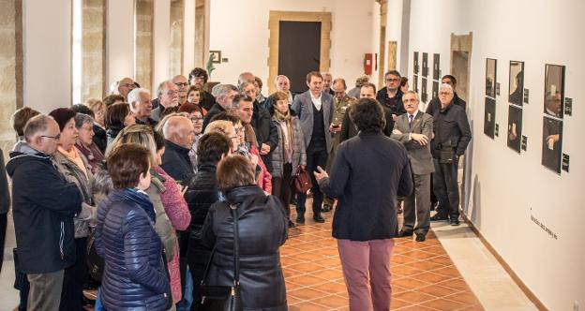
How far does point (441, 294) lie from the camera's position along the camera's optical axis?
29.3ft

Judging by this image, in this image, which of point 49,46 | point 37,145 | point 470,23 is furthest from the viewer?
point 470,23

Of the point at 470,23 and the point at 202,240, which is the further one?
the point at 470,23

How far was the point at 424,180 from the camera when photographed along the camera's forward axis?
11.2 meters

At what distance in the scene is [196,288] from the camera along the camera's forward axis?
6.60 metres

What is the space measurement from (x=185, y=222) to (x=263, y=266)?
0.59m

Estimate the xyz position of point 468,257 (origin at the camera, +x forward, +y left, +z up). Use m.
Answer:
(10.54, -1.89, -1.09)

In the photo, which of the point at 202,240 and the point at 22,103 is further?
the point at 22,103

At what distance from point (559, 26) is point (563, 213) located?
154cm

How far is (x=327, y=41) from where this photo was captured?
2866cm

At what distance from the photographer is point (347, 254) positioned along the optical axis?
22.8 feet

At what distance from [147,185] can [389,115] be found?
6.84 meters

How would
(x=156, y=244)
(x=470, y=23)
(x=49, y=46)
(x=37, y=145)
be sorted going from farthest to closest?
(x=470, y=23)
(x=49, y=46)
(x=37, y=145)
(x=156, y=244)

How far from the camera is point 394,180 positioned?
698cm

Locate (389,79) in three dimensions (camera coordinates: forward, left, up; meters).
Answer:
(13.53, -1.34, 1.05)

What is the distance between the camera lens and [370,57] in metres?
28.1

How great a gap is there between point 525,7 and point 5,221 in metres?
5.24

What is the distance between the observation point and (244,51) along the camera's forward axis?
2845cm

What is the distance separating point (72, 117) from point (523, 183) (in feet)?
14.1

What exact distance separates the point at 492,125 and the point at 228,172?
5.92m

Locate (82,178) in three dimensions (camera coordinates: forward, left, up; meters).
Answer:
(6.78, 1.45, -0.16)

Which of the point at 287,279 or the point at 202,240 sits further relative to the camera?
the point at 287,279

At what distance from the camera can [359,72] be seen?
2836cm
